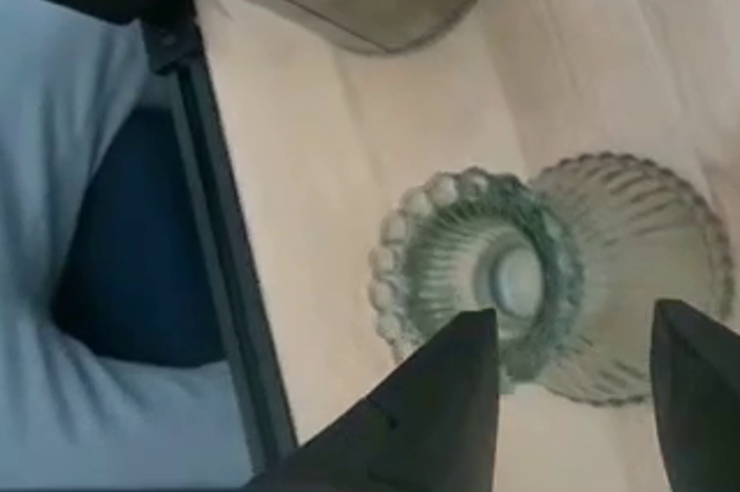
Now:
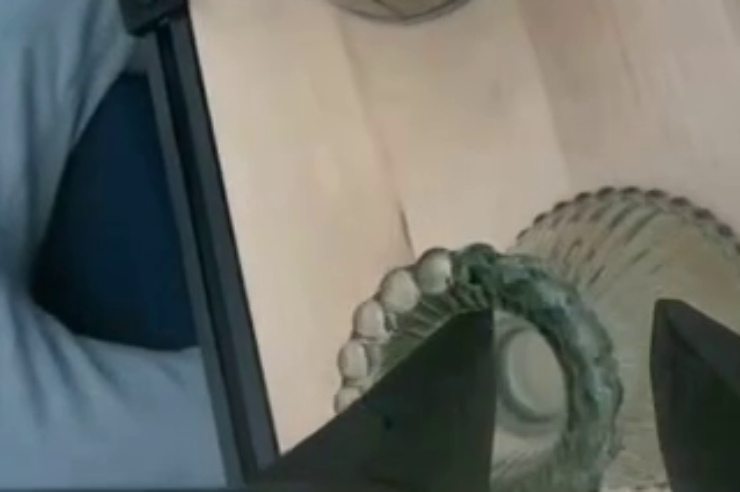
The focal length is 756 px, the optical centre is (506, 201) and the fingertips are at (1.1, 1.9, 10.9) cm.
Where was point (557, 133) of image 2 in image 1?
[520, 143]
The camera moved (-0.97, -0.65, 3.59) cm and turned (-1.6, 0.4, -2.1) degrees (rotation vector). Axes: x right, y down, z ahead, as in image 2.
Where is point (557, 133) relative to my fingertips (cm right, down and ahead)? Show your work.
Same point in image 1: (520, 143)
Lens distortion: small
With the camera's turn undone = (520, 143) rotated by (1.6, -0.4, 2.1) degrees = (517, 122)
Shift in x = 517 − 557 = -40 px
Pixels from centre = 517 − 506 = 11 px
Depth = (focal length × move right − pixels from centre × move ahead) ÷ shift = (756 × (-0.97) − 11 × 3.59) ÷ (-40) = (-733.32 − 39.49) ÷ (-40) = -772.81 ÷ (-40) = 19.3 cm
Right of the camera = (x − centre x) × depth ÷ focal length = (557 − 506) × 19.3 ÷ 756 = 1.3 cm
Down from the camera = (y − centre y) × depth ÷ focal length = (133 − 201) × 19.3 ÷ 756 = -1.7 cm
Offset = (right, down, depth) − fingertips = (1.3, -1.7, 19.3) − (1.1, 1.9, 10.9) = (0.2, -3.6, 8.4) cm
Between the fingers? no
